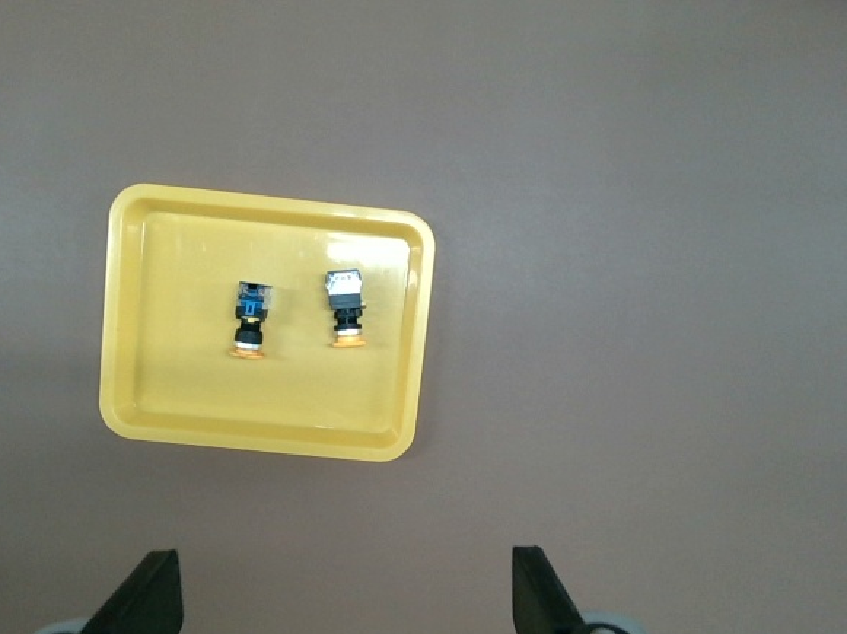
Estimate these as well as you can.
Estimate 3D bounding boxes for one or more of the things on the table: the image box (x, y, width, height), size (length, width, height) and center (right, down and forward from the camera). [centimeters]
yellow tray: [99, 185, 335, 276], [32.9, 26.0, 2.5], [-16.3, 0.9, 58.4] cm

